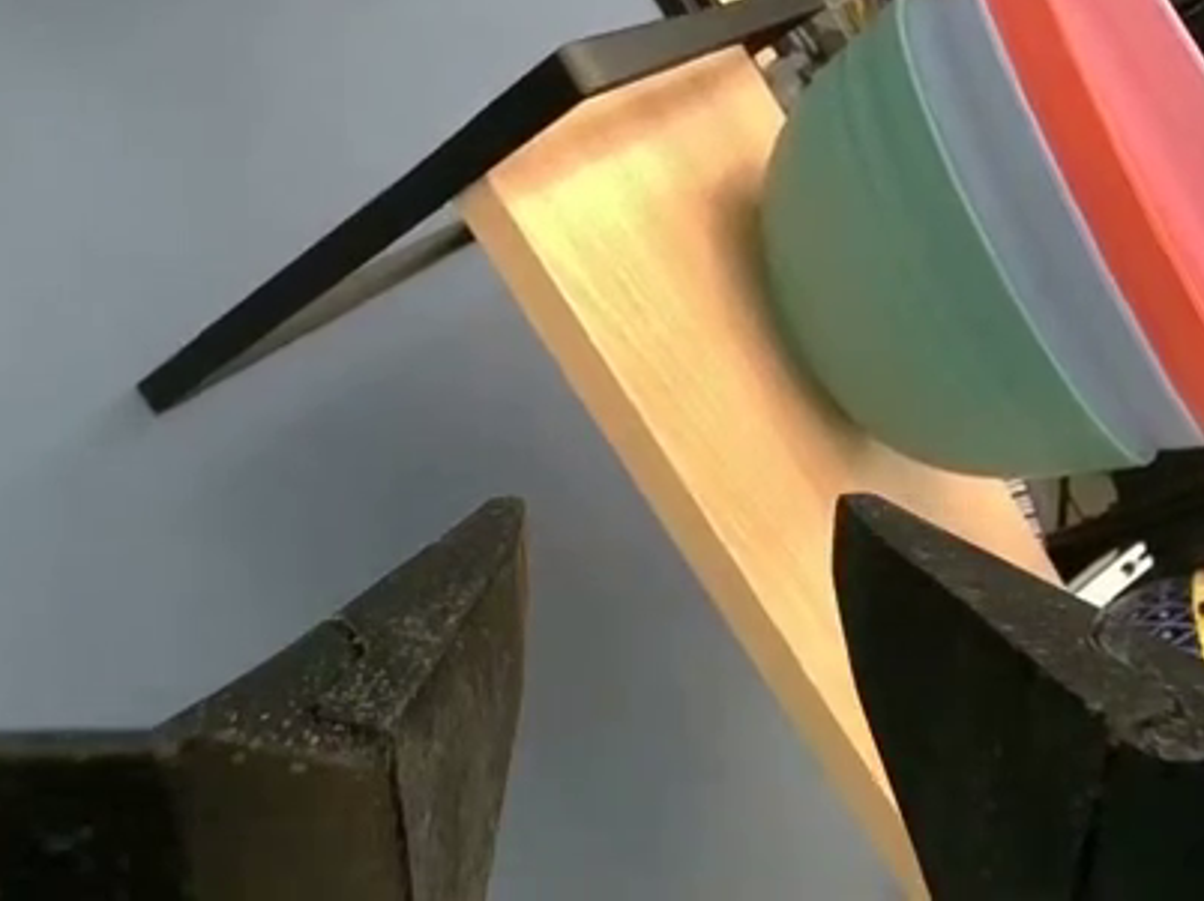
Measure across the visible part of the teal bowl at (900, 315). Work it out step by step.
Real size ≈ 11.9 cm
Opposite edges: (798, 103), (1010, 475)
Size in the image = √((1010 − 798)² + (475 − 103)²) = 428 px
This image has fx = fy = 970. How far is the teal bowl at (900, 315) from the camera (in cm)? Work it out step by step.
Depth = focal length × real size / size in the image = 970 × 11.9 / 428 = 27.0 cm
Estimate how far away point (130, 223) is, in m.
0.326
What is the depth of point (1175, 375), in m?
0.221
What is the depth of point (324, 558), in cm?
33.5
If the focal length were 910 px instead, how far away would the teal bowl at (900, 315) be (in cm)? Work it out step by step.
Depth = focal length × real size / size in the image = 910 × 11.9 / 428 = 25.3 cm
